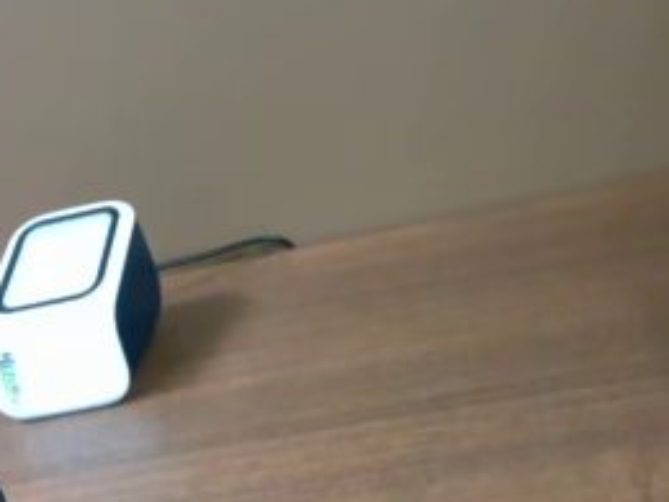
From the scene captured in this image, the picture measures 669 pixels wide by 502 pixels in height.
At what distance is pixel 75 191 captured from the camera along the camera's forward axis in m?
0.645

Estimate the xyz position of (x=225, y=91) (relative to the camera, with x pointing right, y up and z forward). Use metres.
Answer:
(-0.076, 0.113, 0.599)

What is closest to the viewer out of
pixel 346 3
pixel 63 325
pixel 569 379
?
pixel 569 379

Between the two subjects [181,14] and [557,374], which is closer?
[557,374]

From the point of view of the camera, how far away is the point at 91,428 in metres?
0.495

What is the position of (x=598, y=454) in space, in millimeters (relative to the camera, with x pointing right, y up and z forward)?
(116, -89, 359)

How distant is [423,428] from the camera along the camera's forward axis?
41.0 centimetres

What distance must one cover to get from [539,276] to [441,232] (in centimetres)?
10.8

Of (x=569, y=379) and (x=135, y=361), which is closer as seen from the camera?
(x=569, y=379)

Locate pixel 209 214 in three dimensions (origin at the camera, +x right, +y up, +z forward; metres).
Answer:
(-0.093, 0.028, 0.645)

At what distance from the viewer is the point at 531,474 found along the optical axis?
1.181 ft

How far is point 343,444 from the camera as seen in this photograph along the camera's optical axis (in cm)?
41.6

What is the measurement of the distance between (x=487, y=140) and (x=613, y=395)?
0.841ft

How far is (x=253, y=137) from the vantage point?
2.011 feet

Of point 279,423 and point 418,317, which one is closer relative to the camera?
point 279,423

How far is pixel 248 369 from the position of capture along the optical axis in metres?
0.504

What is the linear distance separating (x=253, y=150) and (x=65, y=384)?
0.692 ft

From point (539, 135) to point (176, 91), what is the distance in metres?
0.261

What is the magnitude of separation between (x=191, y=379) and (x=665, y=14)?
39.2cm

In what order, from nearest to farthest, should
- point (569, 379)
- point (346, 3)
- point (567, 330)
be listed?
1. point (569, 379)
2. point (567, 330)
3. point (346, 3)

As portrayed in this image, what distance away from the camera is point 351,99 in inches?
23.34

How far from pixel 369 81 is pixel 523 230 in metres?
0.150

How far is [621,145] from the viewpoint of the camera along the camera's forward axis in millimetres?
590
